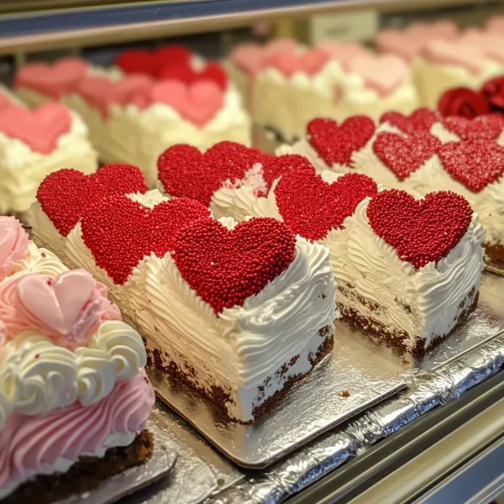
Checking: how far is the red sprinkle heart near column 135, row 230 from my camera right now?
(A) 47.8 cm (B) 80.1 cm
(A) 47.8 cm
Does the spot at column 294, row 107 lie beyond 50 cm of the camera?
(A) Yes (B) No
(A) Yes
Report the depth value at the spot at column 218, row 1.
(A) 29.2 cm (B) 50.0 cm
(B) 50.0 cm
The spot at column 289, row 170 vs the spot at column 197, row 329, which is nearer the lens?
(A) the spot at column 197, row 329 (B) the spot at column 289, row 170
(A) the spot at column 197, row 329
